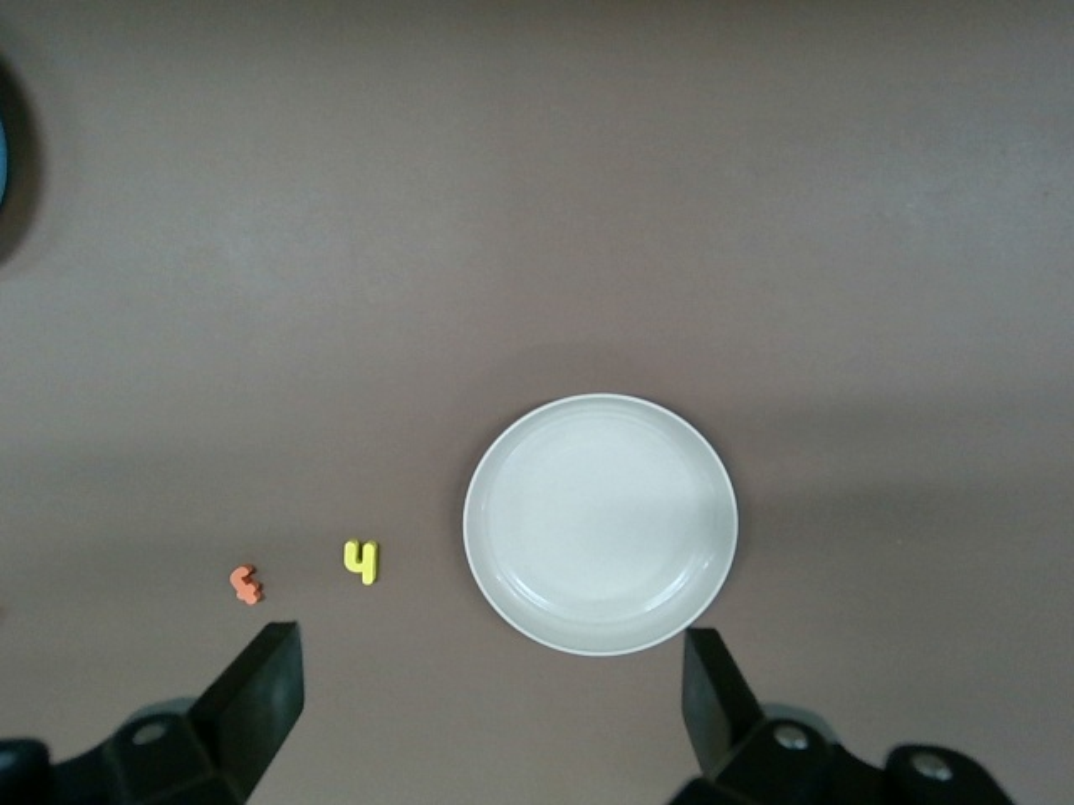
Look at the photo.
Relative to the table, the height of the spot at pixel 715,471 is 2 centimeters.
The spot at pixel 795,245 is 0 centimeters above the table.
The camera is 48 centimeters above the table.
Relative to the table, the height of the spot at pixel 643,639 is 2 centimeters.
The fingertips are 32 centimeters off the table.
